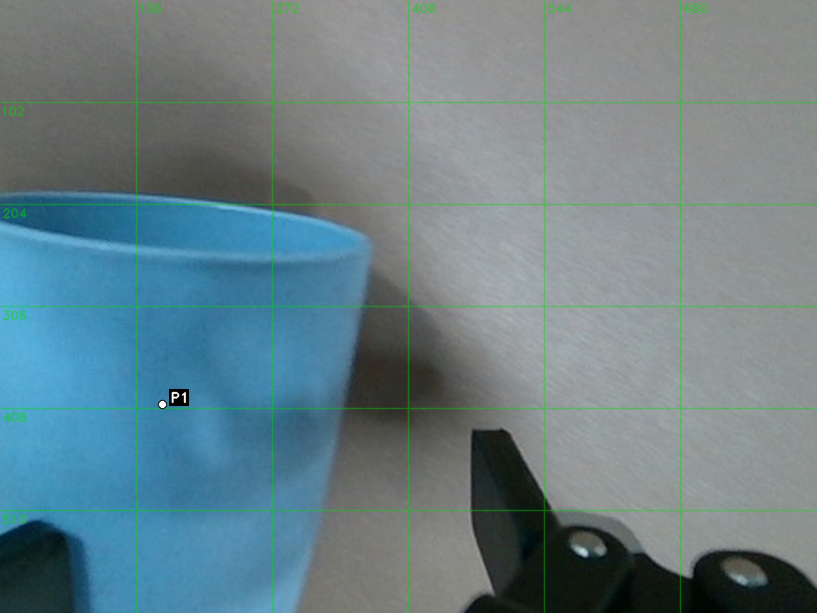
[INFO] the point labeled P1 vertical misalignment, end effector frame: up by 1.3 in
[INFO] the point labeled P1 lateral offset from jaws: left by 0.6 in
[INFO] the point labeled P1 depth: 4.8 in
